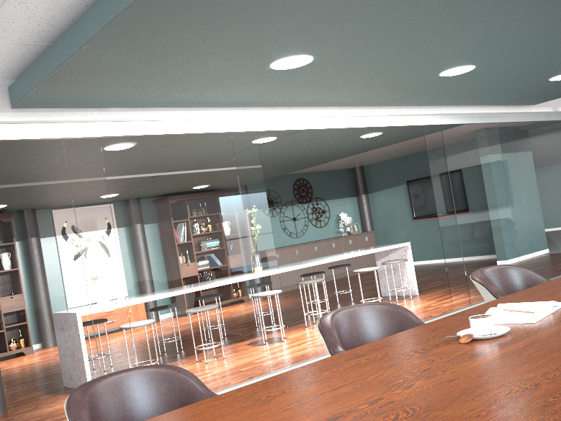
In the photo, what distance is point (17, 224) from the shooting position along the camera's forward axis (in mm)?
3629

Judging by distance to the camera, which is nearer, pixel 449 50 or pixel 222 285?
pixel 449 50

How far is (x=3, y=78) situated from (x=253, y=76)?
1.41 metres

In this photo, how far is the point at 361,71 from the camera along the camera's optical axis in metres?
4.17

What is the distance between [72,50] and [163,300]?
1.84 m

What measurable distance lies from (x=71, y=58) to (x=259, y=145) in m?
3.87

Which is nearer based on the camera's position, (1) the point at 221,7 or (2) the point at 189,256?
(1) the point at 221,7

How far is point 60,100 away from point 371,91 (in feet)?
7.64

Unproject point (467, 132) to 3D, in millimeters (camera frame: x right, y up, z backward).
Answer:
(1902, 792, -6591)

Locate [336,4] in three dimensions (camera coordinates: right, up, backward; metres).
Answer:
(0.24, 0.89, -2.82)

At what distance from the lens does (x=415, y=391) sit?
1.38 m

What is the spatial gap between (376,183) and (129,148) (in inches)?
395

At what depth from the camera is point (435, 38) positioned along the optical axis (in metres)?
3.68

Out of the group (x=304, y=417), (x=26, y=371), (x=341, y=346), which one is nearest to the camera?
(x=304, y=417)

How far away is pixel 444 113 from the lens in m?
6.25

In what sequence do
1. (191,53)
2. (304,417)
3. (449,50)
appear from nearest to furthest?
1. (304,417)
2. (191,53)
3. (449,50)

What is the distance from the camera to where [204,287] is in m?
4.36

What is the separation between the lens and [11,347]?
138 inches

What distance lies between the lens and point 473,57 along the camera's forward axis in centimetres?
432

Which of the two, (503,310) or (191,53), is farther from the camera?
(191,53)

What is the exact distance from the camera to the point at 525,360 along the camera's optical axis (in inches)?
58.7

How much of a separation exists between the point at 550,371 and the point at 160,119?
10.9ft

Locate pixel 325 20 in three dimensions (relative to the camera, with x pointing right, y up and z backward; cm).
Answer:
(21, 88, -301)
